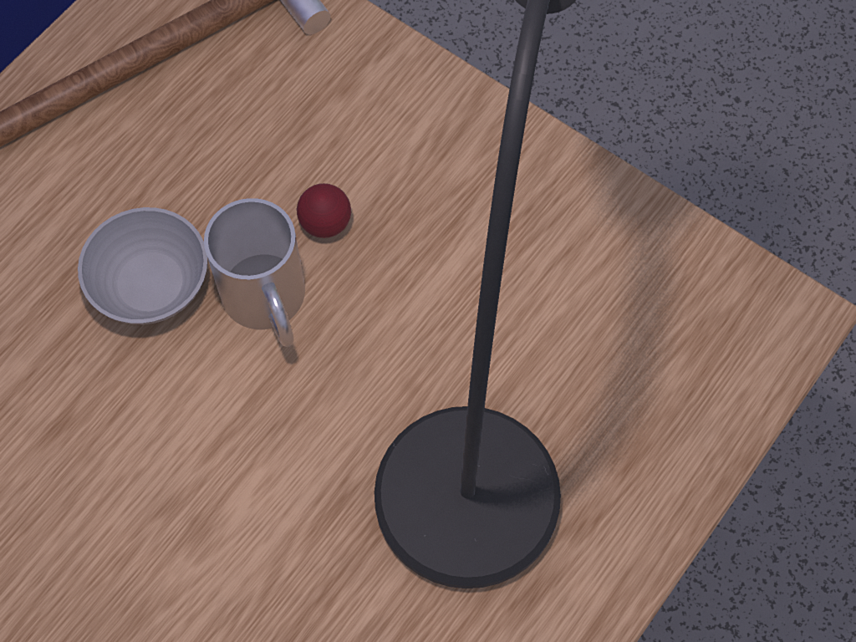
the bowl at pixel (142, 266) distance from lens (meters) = 1.09
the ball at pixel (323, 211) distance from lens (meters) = 1.07
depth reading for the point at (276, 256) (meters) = 1.09
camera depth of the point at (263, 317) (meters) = 1.05
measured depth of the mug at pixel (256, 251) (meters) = 1.09
